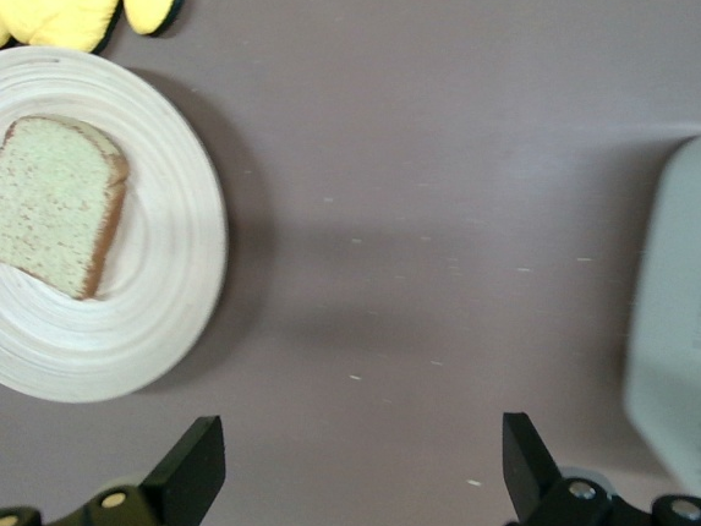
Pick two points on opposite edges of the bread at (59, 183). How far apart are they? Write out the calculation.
Actual span ≈ 14.2 cm
Opposite edges: (32, 274), (78, 122)
Span in pixels = sqrt((78 - 32)^2 + (274 - 122)^2) = 159 px
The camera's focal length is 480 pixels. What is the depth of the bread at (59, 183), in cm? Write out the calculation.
Depth = focal length * actual span / span in pixels = 480 * 14.2 / 159 = 42.9 cm
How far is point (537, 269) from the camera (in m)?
0.39
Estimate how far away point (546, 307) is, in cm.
39.2
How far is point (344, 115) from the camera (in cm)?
39.7
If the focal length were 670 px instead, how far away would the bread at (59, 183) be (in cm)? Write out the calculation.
Depth = focal length * actual span / span in pixels = 670 * 14.2 / 159 = 59.8 cm
